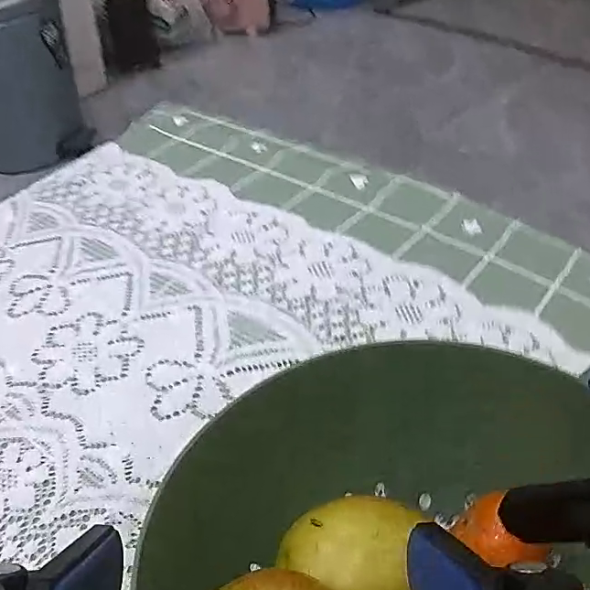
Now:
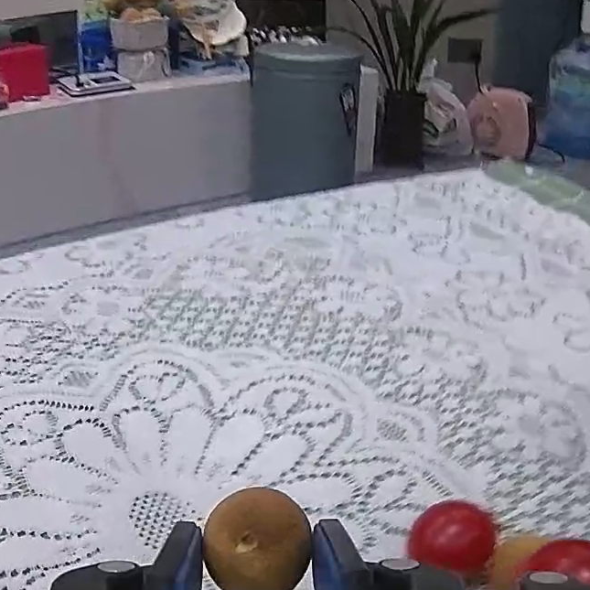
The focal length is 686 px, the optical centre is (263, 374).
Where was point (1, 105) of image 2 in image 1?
out of view
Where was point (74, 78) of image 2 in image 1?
out of view
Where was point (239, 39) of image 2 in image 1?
out of view
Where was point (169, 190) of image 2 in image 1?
out of view
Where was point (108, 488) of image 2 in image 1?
out of view
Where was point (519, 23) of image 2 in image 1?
out of view
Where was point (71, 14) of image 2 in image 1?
out of view
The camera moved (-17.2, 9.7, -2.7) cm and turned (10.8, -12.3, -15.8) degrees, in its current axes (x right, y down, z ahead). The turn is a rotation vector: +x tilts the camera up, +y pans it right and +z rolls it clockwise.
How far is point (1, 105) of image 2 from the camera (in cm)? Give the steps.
Match in image 1: out of view, so can't triangulate
Depth by eye ≈ 134.3 cm
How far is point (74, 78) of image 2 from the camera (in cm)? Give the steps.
Match in image 1: out of view, so can't triangulate
Depth by eye ≈ 152.7 cm
